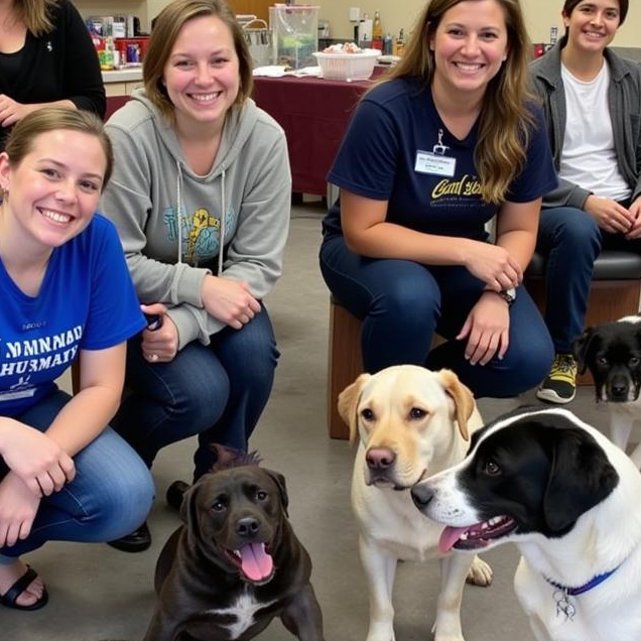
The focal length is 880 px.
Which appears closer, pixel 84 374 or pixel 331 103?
pixel 84 374

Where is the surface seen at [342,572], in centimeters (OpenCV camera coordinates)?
(5, 56, 195)

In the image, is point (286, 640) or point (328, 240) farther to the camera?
point (328, 240)

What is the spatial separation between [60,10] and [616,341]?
175 centimetres

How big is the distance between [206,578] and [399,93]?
126 cm

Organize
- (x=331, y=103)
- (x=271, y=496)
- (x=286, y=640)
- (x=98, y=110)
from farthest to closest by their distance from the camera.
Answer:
1. (x=331, y=103)
2. (x=98, y=110)
3. (x=286, y=640)
4. (x=271, y=496)

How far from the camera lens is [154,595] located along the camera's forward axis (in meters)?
1.85

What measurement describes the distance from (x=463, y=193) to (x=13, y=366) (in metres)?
1.17

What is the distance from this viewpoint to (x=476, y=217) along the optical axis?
88.6 inches

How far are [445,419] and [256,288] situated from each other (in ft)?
2.00

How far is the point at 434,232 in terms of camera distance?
7.44 feet

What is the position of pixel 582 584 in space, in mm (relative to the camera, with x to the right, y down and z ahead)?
(372, 375, 1258)

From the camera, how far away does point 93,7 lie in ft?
19.6

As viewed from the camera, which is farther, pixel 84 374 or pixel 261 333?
pixel 261 333

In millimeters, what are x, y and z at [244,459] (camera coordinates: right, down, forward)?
(-154, 280, 1779)

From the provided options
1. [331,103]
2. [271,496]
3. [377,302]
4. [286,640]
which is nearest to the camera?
[271,496]

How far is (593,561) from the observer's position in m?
1.24

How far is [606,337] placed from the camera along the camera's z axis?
2.22 meters

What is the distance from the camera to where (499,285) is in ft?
7.01

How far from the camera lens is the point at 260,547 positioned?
1409mm

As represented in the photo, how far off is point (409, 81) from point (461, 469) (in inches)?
47.1

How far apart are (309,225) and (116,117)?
3.36m

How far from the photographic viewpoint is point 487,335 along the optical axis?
211cm
